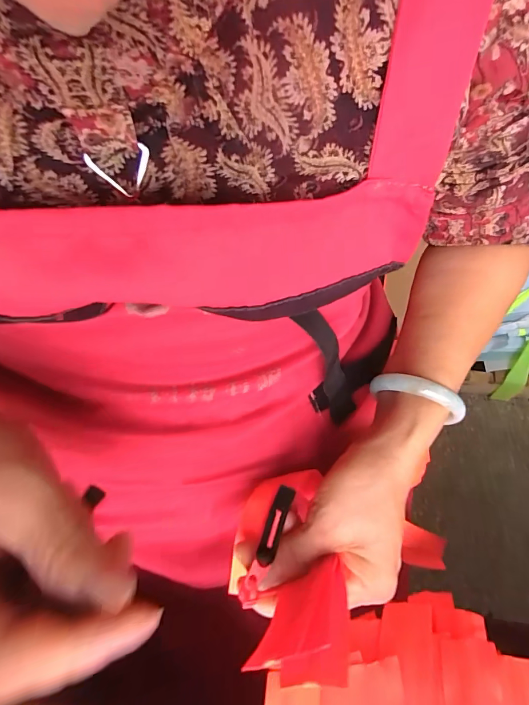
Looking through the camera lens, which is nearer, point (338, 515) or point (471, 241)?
point (338, 515)

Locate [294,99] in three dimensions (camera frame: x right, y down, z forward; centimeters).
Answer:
(1.5, -10.8, 15.9)

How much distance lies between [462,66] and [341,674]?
262mm

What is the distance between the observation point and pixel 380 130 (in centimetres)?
15.8

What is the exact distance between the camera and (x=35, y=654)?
5.51 inches

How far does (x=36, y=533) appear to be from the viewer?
164mm

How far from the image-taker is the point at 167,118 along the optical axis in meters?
0.165

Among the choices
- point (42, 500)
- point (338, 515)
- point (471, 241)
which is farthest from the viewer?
point (471, 241)

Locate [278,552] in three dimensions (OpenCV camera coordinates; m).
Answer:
(0.013, 0.119, 0.242)

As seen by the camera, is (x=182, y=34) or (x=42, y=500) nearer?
(x=182, y=34)

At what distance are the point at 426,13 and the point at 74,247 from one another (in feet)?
0.522

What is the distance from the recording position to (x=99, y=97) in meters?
0.153

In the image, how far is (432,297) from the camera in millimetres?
287

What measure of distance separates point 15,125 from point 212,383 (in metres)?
0.157

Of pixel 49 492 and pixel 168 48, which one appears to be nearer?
pixel 168 48

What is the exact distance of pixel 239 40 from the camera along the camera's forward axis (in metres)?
0.147

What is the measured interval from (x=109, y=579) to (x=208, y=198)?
159mm

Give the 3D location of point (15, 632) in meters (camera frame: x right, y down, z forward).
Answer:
(-0.075, 0.087, 0.142)

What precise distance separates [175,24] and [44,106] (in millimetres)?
58

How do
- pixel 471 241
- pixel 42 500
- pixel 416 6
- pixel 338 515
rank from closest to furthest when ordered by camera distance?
pixel 416 6
pixel 42 500
pixel 338 515
pixel 471 241

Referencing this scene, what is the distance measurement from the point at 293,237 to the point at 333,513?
157 mm

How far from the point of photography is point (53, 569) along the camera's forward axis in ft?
0.525

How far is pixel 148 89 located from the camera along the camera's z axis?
15.6 centimetres
